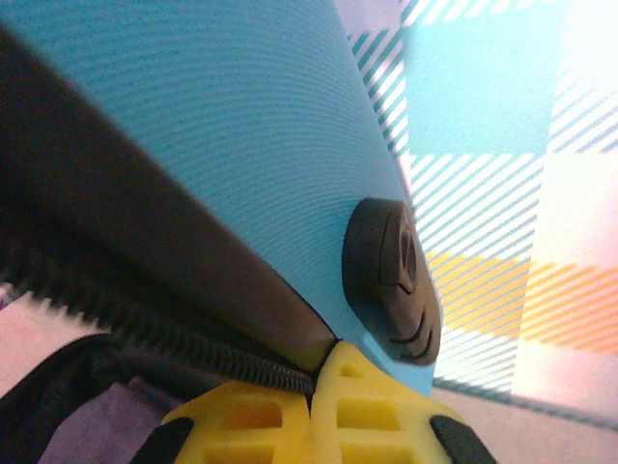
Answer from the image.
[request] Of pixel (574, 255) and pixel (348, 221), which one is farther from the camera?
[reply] pixel (574, 255)
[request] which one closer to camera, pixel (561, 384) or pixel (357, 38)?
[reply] pixel (357, 38)
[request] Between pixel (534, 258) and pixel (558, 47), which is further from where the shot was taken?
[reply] pixel (534, 258)
